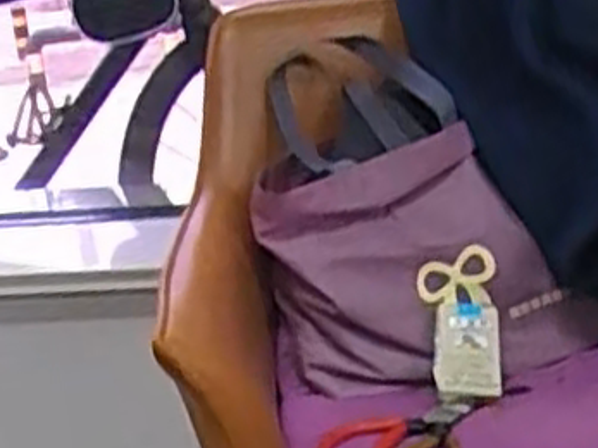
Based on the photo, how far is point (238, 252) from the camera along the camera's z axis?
1074mm

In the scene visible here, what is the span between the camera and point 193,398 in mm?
815

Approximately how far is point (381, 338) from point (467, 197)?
151 mm

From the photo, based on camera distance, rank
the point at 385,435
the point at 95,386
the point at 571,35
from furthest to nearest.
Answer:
the point at 95,386
the point at 571,35
the point at 385,435

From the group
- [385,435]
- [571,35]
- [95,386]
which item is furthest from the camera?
[95,386]

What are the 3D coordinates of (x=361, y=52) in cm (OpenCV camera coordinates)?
(6.1, -17.0, 112.0)

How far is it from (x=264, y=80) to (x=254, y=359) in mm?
279

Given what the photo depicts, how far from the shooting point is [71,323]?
1444 mm

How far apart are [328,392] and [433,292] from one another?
5.04 inches

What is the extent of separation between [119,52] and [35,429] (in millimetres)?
564

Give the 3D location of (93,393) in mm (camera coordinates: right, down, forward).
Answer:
(-260, 215, 1459)

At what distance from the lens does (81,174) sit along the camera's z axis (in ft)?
6.126

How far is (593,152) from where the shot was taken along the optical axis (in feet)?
3.272

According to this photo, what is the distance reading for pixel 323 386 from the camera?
1.010 m

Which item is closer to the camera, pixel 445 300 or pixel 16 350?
pixel 445 300

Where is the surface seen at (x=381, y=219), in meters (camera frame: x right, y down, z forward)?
(0.075, -0.004, 1.033)

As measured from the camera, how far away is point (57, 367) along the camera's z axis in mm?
1458

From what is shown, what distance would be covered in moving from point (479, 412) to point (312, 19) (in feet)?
1.364

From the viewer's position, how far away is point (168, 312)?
82.0cm

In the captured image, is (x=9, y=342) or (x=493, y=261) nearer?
(x=493, y=261)

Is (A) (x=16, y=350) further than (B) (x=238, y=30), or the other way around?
(A) (x=16, y=350)

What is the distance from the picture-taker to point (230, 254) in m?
1.080

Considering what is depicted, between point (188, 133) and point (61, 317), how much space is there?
52.7 centimetres
